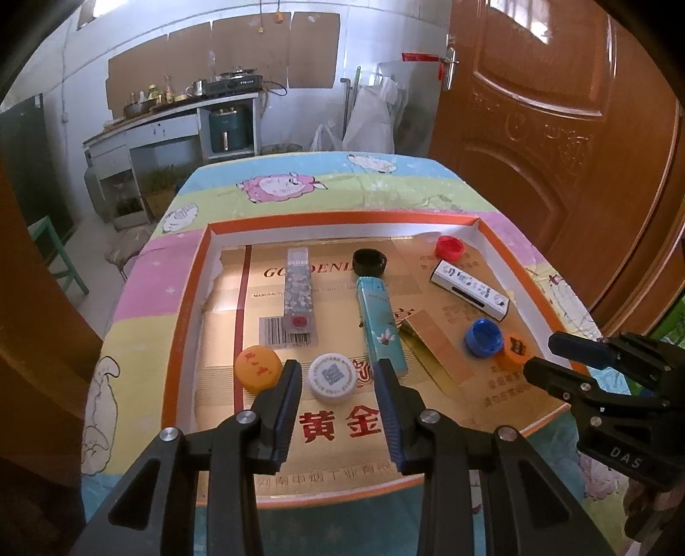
How far is pixel 177,415 from me, looking through this camera?
Answer: 12.1 cm
Which is nearer in depth, pixel 167,186 or pixel 272,451?
Answer: Pixel 272,451
From the camera, how far is pixel 288,389?
Answer: 9.6 cm
Identify whichever of pixel 556,395 and pixel 214,166 lies farther from the camera.
Answer: Pixel 214,166
Give the depth of pixel 487,235 relative to the camera.
Answer: 26.1 cm
Could you work out the distance between pixel 487,235 and pixel 272,451?
Answer: 29.5 cm
